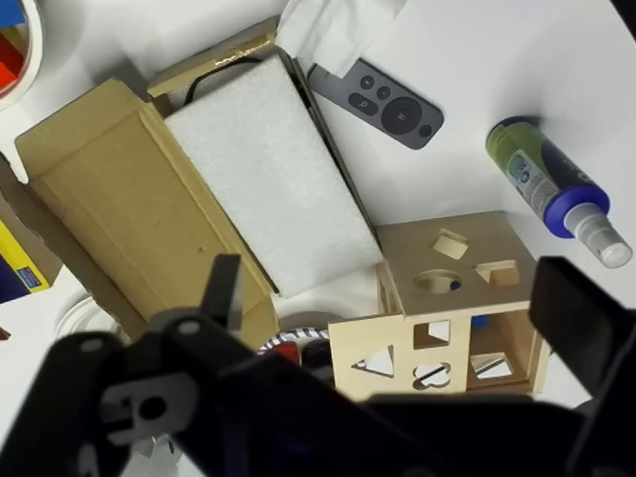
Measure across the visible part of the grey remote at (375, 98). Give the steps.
Physical size ~ 4.6 cm
Edges: (363, 120), (389, 76)
Apparent size = sqrt((389 - 363)**2 + (120 - 76)**2) = 51 px
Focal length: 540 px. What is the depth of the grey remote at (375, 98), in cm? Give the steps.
Distance from the camera = focal length * physical size / apparent size = 540 * 4.6 / 51 = 48.7 cm
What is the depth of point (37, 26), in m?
0.41
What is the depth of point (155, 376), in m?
0.11
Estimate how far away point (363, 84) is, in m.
0.51
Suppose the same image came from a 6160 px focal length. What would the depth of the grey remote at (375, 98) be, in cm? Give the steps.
Distance from the camera = focal length * physical size / apparent size = 6160 * 4.6 / 51 = 555.6 cm
